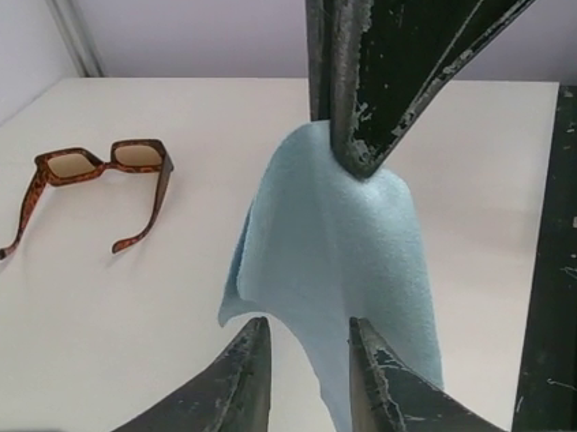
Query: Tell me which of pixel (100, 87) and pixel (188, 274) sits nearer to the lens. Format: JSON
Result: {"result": "pixel (188, 274)"}
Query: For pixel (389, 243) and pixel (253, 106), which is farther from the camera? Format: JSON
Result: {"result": "pixel (253, 106)"}
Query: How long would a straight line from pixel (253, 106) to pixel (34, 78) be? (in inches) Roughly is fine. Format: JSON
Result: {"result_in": 14}
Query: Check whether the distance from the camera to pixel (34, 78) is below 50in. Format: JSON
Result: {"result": true}
